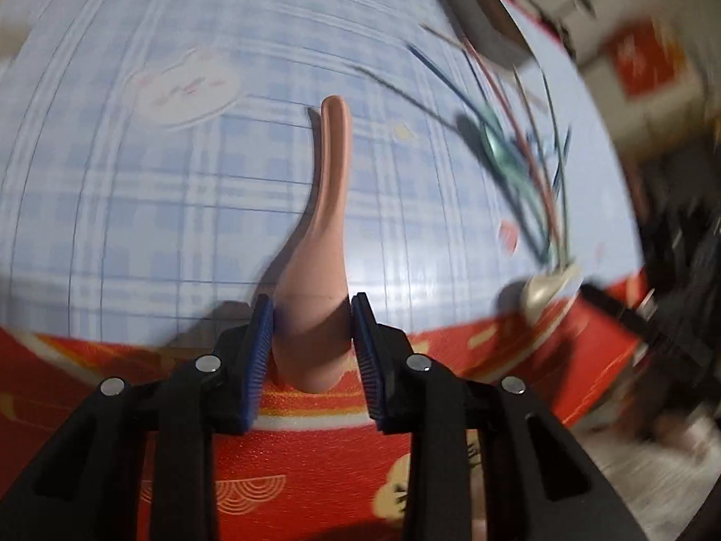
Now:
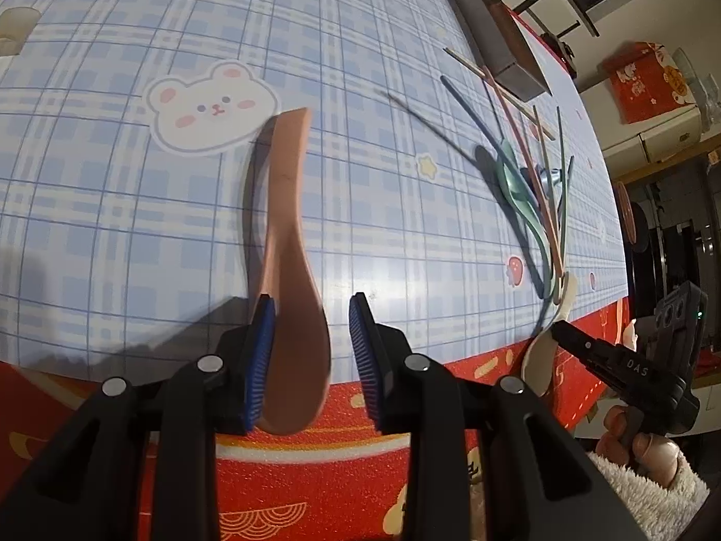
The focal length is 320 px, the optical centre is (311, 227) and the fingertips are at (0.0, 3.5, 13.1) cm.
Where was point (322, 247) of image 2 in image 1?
[289, 207]
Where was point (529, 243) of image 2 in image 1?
[523, 210]
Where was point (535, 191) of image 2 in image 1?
[525, 159]
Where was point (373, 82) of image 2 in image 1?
[344, 58]
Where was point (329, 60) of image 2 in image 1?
[299, 41]
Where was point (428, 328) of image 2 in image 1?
[410, 291]
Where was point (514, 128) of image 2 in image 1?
[499, 98]
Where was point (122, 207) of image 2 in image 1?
[102, 180]
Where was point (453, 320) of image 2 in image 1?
[439, 284]
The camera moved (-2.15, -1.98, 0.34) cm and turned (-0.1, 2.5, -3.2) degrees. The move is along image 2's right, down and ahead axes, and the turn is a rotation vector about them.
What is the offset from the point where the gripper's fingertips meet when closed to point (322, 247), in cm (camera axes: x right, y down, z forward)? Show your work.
In image 1: (289, 207)
Lens distortion: small
With the camera's turn undone = (289, 207) rotated by (0.1, -2.5, 3.2) degrees = (276, 205)
Shift in x = 276 - 322 = -46 px
Pixels from centre = 276 - 311 = -35 px
Depth = (focal length * move right - pixels from centre * move ahead) / shift = (320 * (-2.15) - (-35) * 0.34) / (-46) = (-688 - (-11.9)) / (-46) = -676.1 / (-46) = 14.7 cm
Right of the camera = (x - centre x) * depth / focal length = (322 - 311) * 14.7 / 320 = 0.5 cm
Down from the camera = (y - centre y) * depth / focal length = (247 - 227) * 14.7 / 320 = 0.9 cm
Offset = (right, down, depth) - fingertips = (0.5, 0.9, 14.7) - (0.0, 3.5, 13.1) = (0.5, -2.6, 1.6) cm
Between the fingers? no
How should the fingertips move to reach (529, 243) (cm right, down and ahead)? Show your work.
In image 1: (523, 210)
Lens distortion: too large to triangulate
Depth by eye: about 24.0 cm
Right of the camera: about 19.8 cm
Down from the camera: about 1.5 cm
Offset = (right, down, depth) - fingertips = (19.8, 1.5, 24.0) - (0.0, 3.5, 13.1) = (19.8, -2.0, 10.9) cm
Between the fingers? no
